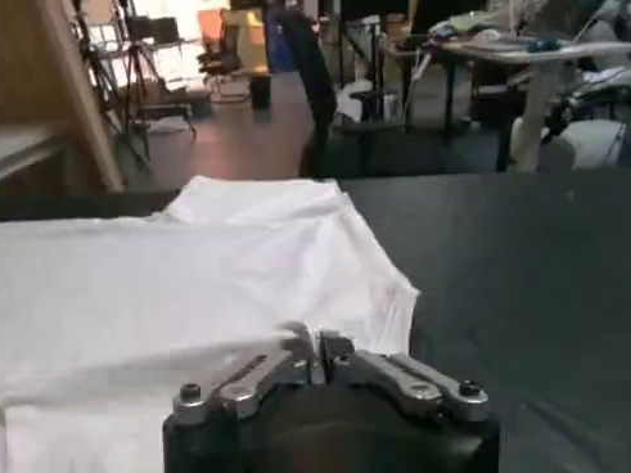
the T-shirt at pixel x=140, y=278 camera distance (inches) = 13.7
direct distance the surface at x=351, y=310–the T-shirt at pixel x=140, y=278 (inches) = 7.2
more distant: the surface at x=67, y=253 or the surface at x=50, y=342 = surface at x=67, y=253
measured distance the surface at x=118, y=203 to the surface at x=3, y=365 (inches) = 11.7
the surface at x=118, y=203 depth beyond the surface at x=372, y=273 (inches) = 7.5
